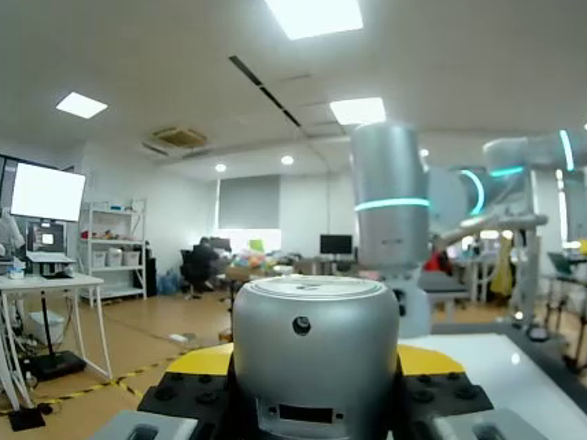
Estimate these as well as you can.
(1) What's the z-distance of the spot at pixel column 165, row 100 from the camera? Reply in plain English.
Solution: The depth of the spot at pixel column 165, row 100 is 117.1in.
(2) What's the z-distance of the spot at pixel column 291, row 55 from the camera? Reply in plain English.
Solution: The depth of the spot at pixel column 291, row 55 is 90.4in.
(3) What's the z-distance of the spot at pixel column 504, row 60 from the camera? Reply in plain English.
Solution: The depth of the spot at pixel column 504, row 60 is 73.0in.
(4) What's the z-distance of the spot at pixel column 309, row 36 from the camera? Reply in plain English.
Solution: The depth of the spot at pixel column 309, row 36 is 79.5in.
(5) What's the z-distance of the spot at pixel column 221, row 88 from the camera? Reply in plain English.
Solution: The depth of the spot at pixel column 221, row 88 is 111.8in.
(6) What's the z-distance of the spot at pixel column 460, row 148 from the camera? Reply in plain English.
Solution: The depth of the spot at pixel column 460, row 148 is 155.7in.
